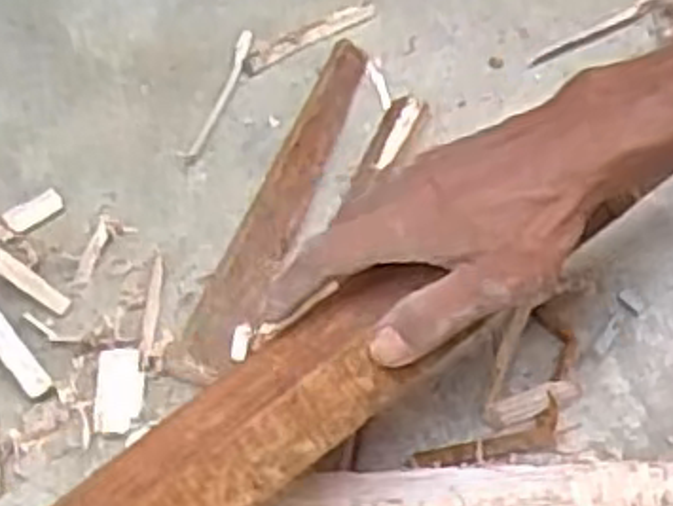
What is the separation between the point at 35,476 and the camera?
0.598m

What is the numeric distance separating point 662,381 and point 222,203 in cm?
29.3

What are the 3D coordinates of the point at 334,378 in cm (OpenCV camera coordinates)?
(-0.1, 5.2, 44.9)

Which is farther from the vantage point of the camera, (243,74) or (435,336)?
(243,74)

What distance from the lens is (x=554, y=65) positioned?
0.777 m

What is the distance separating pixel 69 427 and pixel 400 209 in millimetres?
270

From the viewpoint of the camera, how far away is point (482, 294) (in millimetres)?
434

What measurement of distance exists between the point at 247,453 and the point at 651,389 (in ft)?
0.981

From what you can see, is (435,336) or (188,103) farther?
(188,103)

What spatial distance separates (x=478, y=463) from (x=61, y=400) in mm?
237

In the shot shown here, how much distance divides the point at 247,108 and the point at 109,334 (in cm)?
18.6

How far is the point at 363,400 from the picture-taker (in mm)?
457

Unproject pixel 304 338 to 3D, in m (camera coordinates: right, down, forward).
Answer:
(-0.014, 0.037, 0.474)

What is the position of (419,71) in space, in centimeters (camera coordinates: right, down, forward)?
(5.8, -12.6, 76.3)

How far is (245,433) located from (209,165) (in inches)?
11.72

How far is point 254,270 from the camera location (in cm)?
65.0

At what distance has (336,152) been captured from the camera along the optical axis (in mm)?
721

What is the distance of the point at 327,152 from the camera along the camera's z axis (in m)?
0.715

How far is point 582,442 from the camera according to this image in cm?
61.7

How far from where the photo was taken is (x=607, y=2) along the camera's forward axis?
0.812 metres
